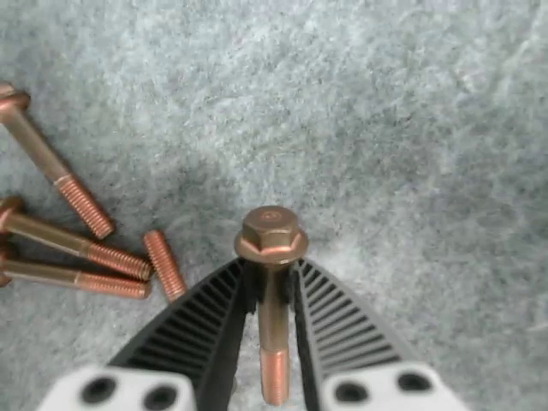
How far away from the viewer does the copper bolt near <271, 240> sit (cm)? Roughly is fine.
=> 10
Depth estimate for the point at <342, 89>, please. Give it in cm. Roughly is fine.
=> 15
What distance separates the point at <533, 270> from the camera (cm)? Roughly is fine.
=> 14
